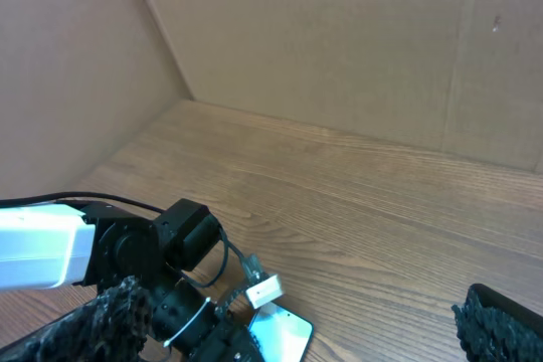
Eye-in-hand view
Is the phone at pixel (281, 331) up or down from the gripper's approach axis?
Down
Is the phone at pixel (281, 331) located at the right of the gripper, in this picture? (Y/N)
N
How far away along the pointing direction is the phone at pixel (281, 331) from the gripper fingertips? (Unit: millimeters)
Approx. 212 mm
